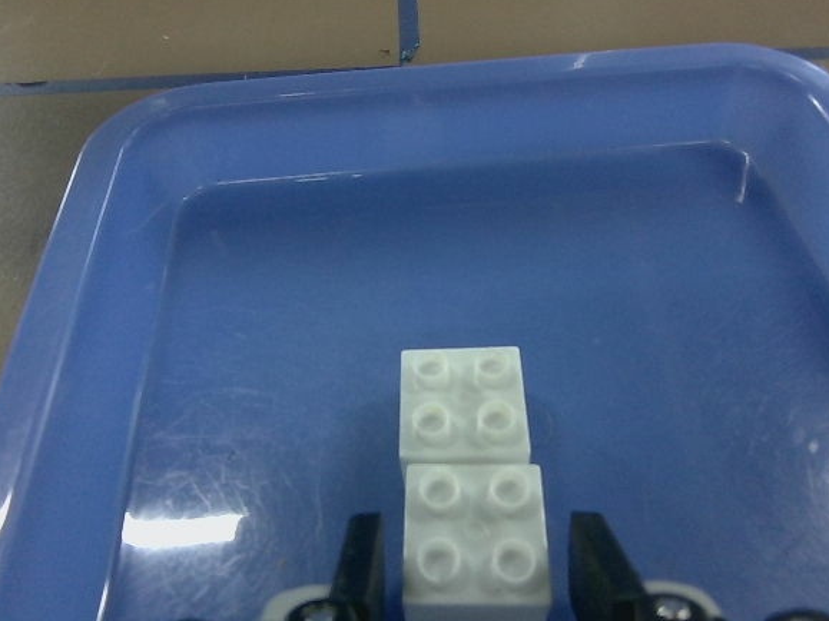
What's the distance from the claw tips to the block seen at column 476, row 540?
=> I'd put it at 15 mm.
